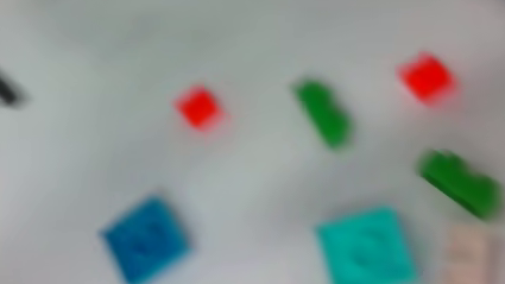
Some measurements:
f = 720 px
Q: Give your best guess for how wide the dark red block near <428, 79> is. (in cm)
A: About 1.7 cm
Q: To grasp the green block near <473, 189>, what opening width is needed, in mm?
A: About 14 mm
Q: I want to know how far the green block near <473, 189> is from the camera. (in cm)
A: About 28.3 cm
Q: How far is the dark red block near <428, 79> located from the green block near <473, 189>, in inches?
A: About 2.1 in
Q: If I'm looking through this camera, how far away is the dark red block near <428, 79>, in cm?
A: About 31.2 cm
